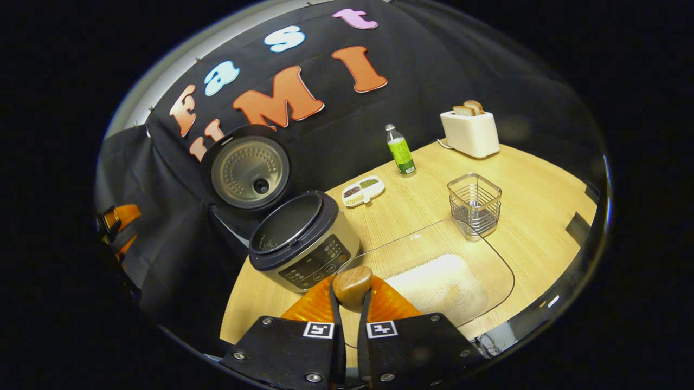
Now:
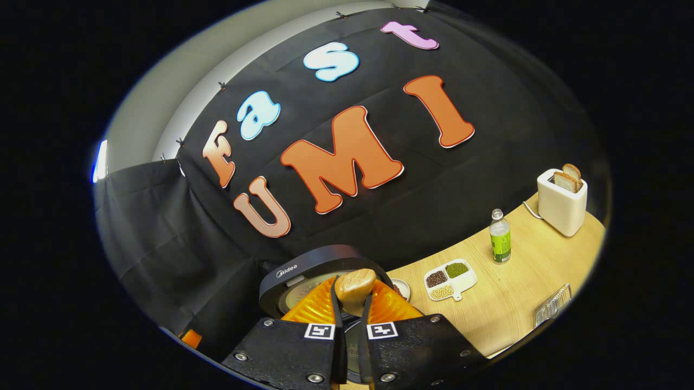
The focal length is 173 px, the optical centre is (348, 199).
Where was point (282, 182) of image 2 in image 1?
[231, 121]
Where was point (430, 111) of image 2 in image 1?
[350, 67]
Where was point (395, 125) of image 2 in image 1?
[320, 77]
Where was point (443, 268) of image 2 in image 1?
[358, 184]
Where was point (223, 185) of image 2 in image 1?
[183, 134]
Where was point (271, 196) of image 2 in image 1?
[221, 134]
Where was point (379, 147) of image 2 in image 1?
[306, 92]
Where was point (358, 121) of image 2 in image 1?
[293, 75]
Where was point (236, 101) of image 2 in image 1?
[206, 69]
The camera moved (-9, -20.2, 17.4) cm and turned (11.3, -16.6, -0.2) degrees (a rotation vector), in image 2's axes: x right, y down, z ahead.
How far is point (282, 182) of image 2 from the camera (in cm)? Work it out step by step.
Match in image 1: (231, 121)
Lens distortion: too large to triangulate
Depth by eye ≈ 67.8 cm
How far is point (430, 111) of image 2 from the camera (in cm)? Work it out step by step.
Match in image 1: (350, 67)
Lens distortion: too large to triangulate
Depth by eye ≈ 46.6 cm
